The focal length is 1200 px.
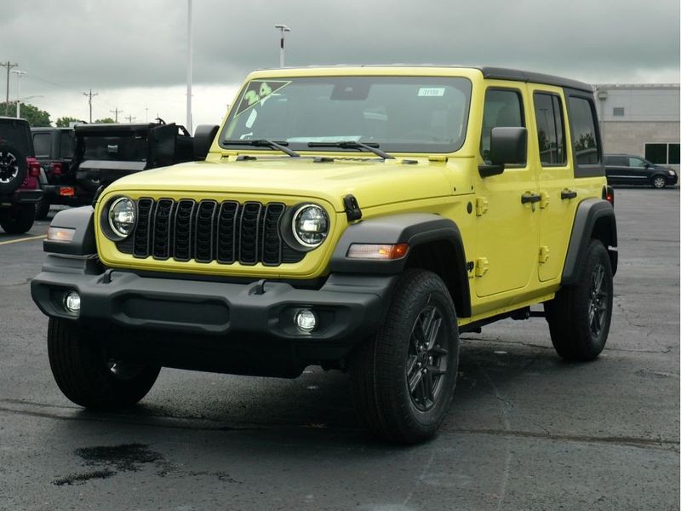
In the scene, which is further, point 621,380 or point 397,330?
point 621,380

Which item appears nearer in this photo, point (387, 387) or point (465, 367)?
point (387, 387)

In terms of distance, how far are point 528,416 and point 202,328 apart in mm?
2140

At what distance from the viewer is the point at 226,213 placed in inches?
225

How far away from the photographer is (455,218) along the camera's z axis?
6465 millimetres

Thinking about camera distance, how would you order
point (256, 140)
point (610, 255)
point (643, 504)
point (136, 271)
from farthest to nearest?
point (610, 255) → point (256, 140) → point (136, 271) → point (643, 504)

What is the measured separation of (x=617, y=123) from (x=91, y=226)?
6911cm

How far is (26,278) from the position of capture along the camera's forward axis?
1384 centimetres

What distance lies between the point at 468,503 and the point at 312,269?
130 cm

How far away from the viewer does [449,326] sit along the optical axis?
618 centimetres

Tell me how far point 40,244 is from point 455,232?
44.9ft

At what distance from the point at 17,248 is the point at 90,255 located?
12502 millimetres

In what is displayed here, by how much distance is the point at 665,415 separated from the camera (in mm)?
6777

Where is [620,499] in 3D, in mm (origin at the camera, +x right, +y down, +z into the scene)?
(1178, 1027, 5047)

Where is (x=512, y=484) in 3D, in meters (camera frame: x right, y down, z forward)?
(0.75, 1.00, 5.24)

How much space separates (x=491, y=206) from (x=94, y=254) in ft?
7.54

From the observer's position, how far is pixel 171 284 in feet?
18.8

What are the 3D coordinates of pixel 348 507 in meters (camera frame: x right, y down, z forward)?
(0.03, 1.02, 4.86)

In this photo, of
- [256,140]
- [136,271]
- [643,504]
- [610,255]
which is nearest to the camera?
[643,504]

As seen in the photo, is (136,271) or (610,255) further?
(610,255)

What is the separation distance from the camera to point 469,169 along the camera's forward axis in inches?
264

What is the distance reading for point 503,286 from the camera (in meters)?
7.16

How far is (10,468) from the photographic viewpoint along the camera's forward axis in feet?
17.7
